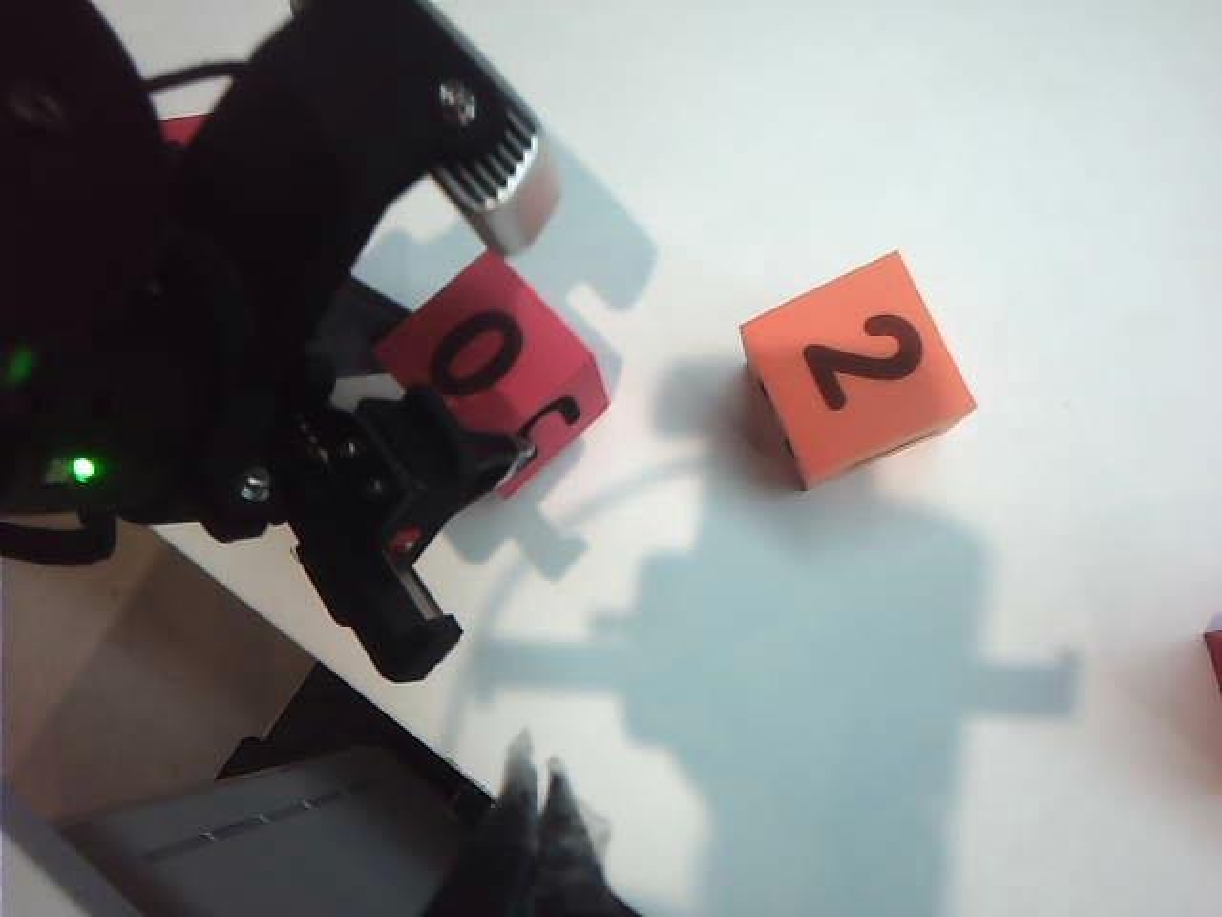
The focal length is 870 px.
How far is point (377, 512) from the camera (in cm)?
18.6
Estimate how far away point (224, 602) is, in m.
1.156
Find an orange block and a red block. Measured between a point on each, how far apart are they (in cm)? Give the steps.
Orange block: pixel (850, 362), depth ≈ 25.2 cm
Red block: pixel (485, 342), depth ≈ 27.2 cm
Offset across the image ≈ 10.9 cm
Depth offset = 27.2 - 25.2 = 2.0 cm
Total distance = sqrt(offset across the image^2 + depth offset^2) = sqrt(10.9^2 + 2.0^2) = 11.1 cm
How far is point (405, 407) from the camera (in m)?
0.199
